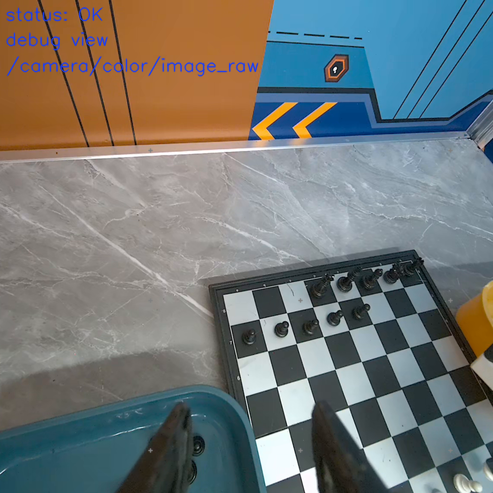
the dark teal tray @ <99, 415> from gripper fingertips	19.8 cm
